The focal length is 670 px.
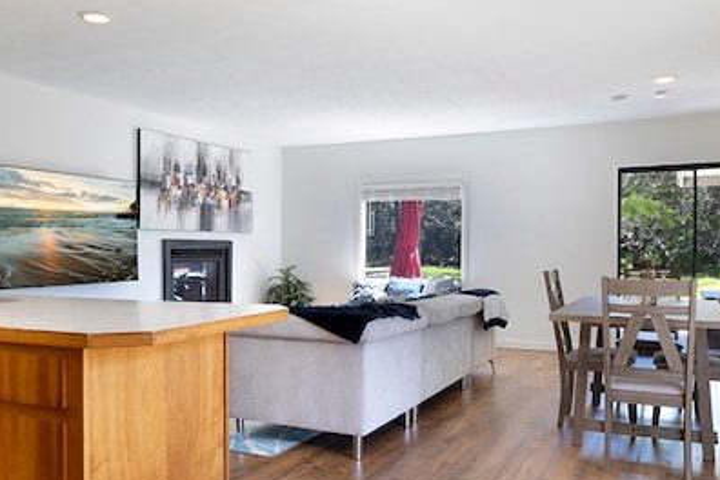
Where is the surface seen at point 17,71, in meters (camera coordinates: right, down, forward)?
(-2.57, -1.26, 4.98)

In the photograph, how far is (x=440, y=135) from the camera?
7795 millimetres

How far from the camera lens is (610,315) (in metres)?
3.58

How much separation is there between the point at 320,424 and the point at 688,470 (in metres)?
1.82

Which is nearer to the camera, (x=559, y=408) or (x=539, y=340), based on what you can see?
(x=559, y=408)

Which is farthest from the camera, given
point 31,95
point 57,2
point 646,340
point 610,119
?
point 610,119

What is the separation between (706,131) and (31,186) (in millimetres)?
6200

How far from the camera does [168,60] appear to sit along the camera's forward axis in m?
4.72

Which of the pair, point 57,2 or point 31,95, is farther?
point 31,95

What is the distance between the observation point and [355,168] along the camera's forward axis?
8.33 metres

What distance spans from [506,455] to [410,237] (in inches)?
184

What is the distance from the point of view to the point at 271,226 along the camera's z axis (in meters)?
8.56

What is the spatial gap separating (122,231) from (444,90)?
3.16 meters

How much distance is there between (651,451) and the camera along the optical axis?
369 cm

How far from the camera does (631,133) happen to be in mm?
7002

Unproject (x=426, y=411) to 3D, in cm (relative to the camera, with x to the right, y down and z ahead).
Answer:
(45, 117, 455)

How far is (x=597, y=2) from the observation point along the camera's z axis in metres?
3.57

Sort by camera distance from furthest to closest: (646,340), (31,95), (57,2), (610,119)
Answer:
(610,119) > (31,95) > (646,340) > (57,2)

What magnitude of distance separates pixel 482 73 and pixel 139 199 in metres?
3.41

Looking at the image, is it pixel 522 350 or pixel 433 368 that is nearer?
pixel 433 368

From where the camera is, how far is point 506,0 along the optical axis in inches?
140

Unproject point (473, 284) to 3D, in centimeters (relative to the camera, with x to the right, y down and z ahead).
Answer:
(130, 51, 767)

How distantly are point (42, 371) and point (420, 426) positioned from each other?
112 inches
